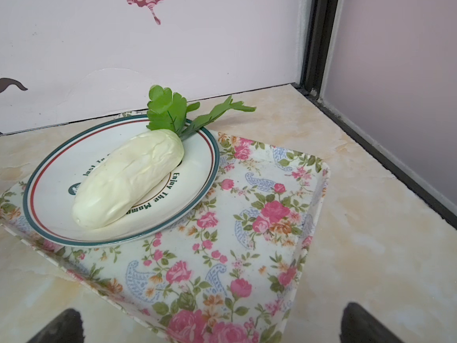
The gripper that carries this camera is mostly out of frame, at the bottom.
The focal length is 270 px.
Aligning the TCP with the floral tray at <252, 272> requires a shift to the right.
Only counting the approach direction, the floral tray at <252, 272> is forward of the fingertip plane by 95 mm.
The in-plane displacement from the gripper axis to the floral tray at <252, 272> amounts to 32 mm to the right and 75 mm down.
